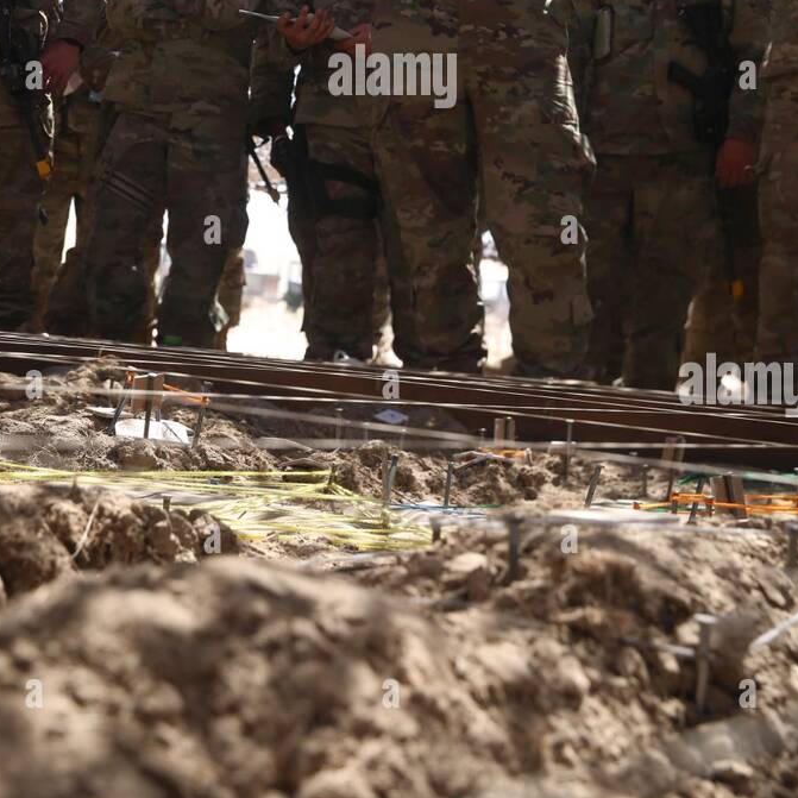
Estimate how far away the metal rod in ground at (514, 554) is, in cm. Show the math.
Opposite edges: (513, 517), (514, 581)
Actual size ≈ 7.2 cm
Size in pixels = sqrt((514 - 513)^2 + (581 - 517)^2) = 64 px
Focal length ≈ 1800 px
Depth = focal length * actual size / size in pixels = 1800 * 7.2 / 64 = 202.5 cm
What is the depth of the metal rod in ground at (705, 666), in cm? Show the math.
Opposite edges: (706, 616), (699, 717)
Actual size ≈ 10.6 cm
Size in pixels = sqrt((706 - 699)^2 + (717 - 616)^2) = 101 px
Depth = focal length * actual size / size in pixels = 1800 * 10.6 / 101 = 188.9 cm
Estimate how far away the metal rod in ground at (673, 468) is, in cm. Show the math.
Opposite edges: (679, 435), (665, 505)
Actual size ≈ 14.0 cm
Size in pixels = sqrt((679 - 665)^2 + (505 - 435)^2) = 71 px
Depth = focal length * actual size / size in pixels = 1800 * 14.0 / 71 = 354.9 cm
